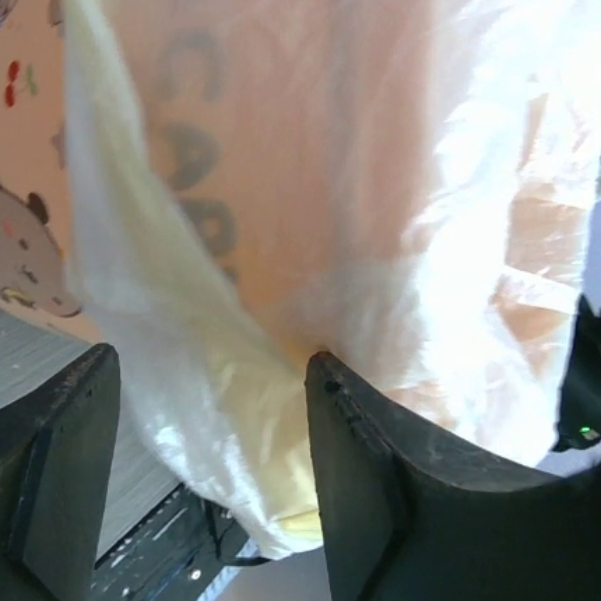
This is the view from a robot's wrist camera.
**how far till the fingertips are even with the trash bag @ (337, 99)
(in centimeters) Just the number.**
3.3

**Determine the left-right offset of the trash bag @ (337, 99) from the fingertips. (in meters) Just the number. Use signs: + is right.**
0.028

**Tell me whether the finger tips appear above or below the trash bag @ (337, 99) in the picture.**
below

